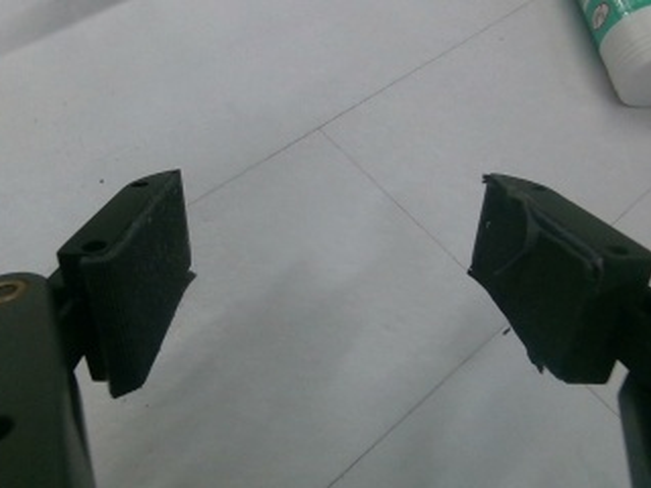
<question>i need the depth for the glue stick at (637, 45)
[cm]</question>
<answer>around 16.4 centimeters</answer>
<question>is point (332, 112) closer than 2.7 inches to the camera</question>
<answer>no</answer>
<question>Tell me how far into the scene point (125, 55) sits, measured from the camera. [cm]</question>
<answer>around 17.9 centimeters</answer>
